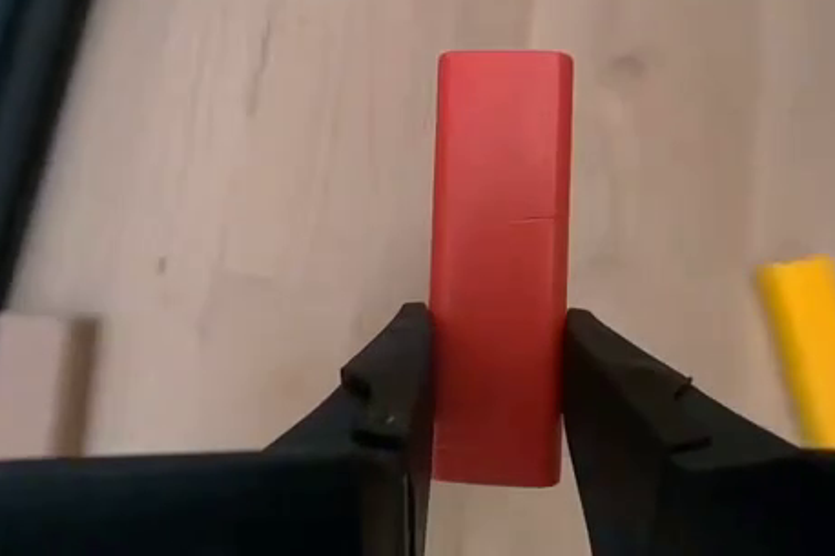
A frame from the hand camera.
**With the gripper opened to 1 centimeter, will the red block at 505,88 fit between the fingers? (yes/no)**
No.

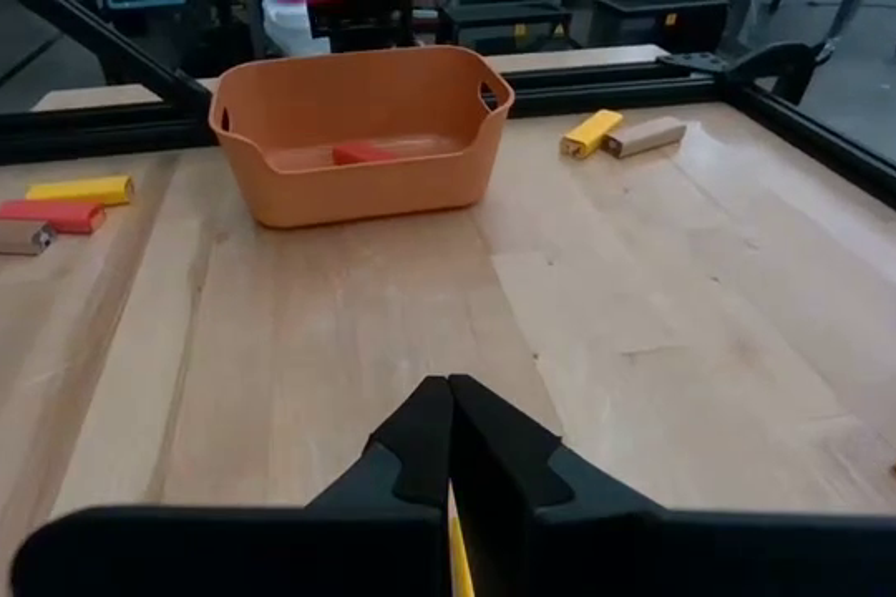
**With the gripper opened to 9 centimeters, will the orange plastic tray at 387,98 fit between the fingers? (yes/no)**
No.

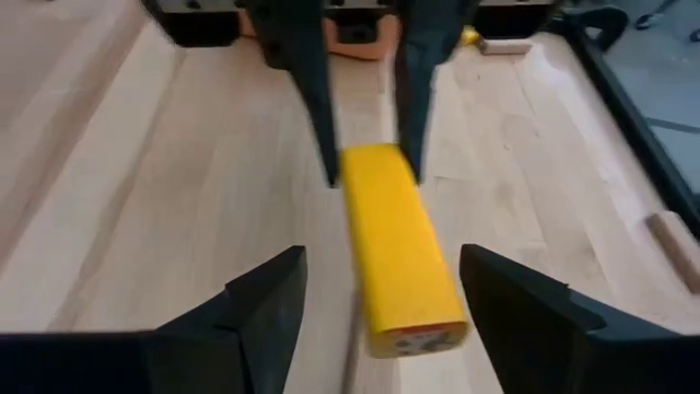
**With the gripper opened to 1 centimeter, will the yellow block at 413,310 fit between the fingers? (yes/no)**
No.

